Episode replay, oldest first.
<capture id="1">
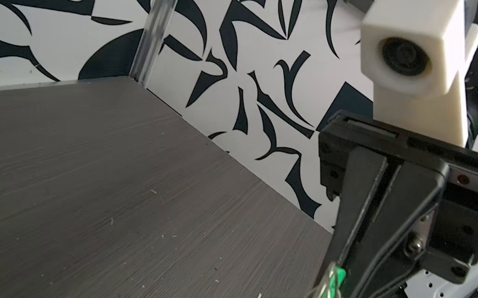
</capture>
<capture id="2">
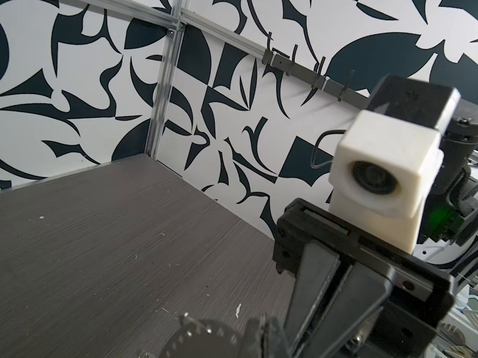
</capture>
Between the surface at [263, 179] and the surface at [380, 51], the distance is 45.1 centimetres.
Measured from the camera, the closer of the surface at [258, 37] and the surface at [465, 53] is the surface at [465, 53].
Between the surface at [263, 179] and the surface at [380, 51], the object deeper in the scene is the surface at [263, 179].
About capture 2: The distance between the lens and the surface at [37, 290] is 46.5 centimetres.
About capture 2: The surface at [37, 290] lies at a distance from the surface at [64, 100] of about 42.1 centimetres.
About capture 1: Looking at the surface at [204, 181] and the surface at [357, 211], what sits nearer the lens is the surface at [357, 211].
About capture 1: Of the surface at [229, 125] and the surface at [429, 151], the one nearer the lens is the surface at [429, 151].
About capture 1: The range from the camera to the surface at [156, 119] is 79.8 centimetres.
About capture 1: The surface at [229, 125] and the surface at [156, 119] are 17.7 centimetres apart.
